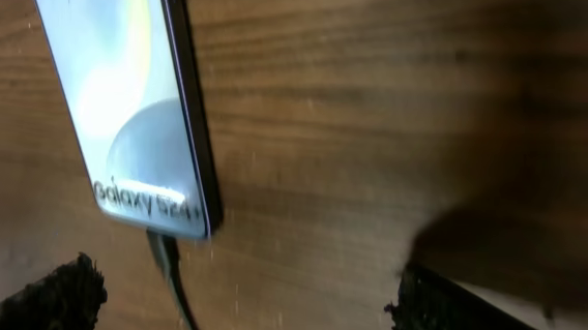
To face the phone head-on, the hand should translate 1.9 inches to the left and 2.7 inches up.
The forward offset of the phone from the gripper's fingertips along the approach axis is 2.1 inches.
